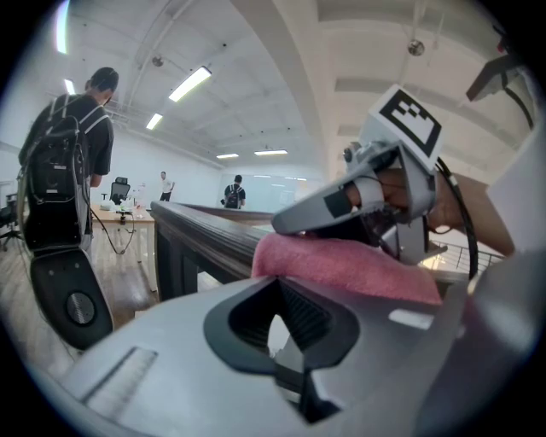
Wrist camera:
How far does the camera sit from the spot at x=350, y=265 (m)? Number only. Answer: 0.10
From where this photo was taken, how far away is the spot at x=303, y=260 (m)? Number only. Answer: 0.11
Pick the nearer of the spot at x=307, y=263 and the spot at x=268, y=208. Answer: spot at x=307, y=263
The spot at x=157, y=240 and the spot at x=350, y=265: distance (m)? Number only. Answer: 0.43
